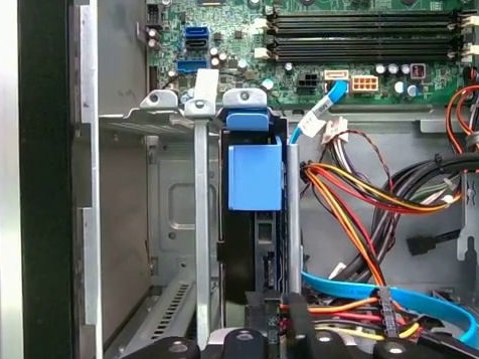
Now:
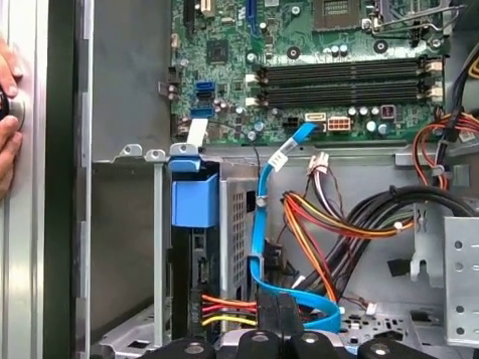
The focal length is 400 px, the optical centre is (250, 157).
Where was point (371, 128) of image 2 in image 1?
[400, 89]
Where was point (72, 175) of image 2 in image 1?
[66, 135]
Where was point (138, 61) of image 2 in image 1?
out of view
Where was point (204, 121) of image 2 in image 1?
[216, 73]
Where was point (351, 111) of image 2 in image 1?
[379, 69]
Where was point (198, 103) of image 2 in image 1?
[186, 53]
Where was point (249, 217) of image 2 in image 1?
hidden
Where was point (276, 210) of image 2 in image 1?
hidden
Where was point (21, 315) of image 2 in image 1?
out of view
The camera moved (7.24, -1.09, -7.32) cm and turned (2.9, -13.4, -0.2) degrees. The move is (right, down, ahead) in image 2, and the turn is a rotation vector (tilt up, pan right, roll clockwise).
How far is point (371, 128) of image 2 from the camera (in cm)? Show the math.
In image 1: (400, 89)
Lens distortion: small
With the camera's turn undone = (400, 89) rotated by (-2.9, 13.4, 0.2) degrees = (518, 103)
Shift in x = 518 - 371 = 147 px
Pixels from centre = 518 - 250 = 268 px
Depth = (focal length · move right - pixels from centre · move ahead) / shift = (400 · 7.24 - 268 · (-7.32)) / 147 = (2896 - (-1961.76)) / 147 = 4857.76 / 147 = 33.0 cm
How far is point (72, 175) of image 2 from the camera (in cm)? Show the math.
In image 1: (66, 135)
Lens distortion: small
With the camera's turn undone = (66, 135) rotated by (-2.9, 13.4, 0.2) degrees = (170, 156)
Shift in x = 170 - 72 = 98 px
Pixels from centre = 170 - 250 = -80 px
Depth = (focal length · move right - pixels from centre · move ahead) / shift = (400 · 7.24 - (-80) · (-7.32)) / 98 = (2896 - 585.6) / 98 = 2310.4 / 98 = 23.6 cm
